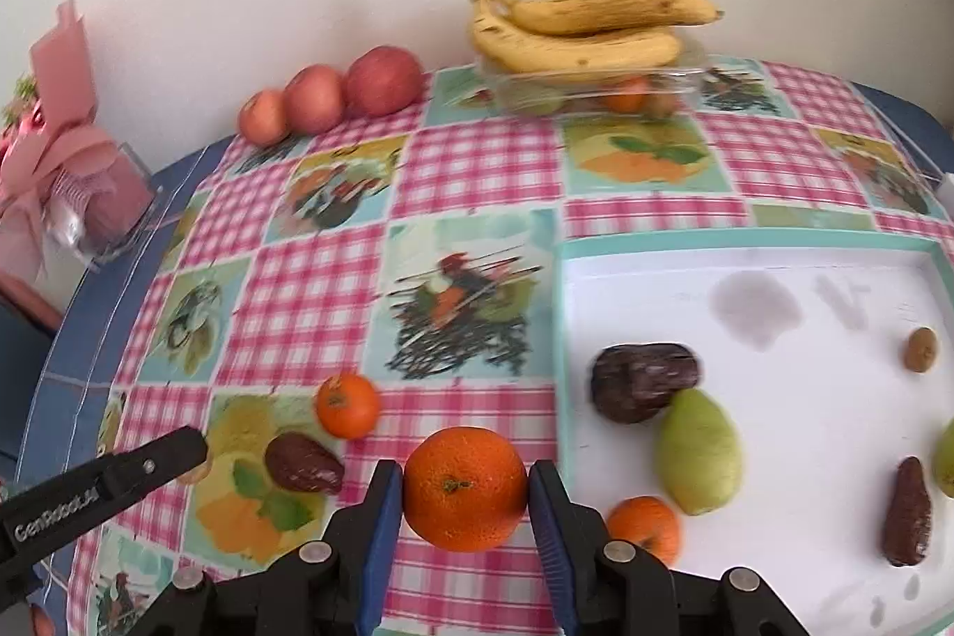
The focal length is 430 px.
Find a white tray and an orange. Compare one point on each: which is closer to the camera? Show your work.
White tray: at (824, 407), depth ≈ 15.8 cm
Orange: at (464, 494), depth ≈ 11.0 cm
Comparison: 11.0 < 15.8
Closer: orange
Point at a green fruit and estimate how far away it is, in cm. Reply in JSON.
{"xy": [697, 444], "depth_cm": 14.4}
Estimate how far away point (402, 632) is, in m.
0.172
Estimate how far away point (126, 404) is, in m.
0.294
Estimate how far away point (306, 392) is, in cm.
24.5
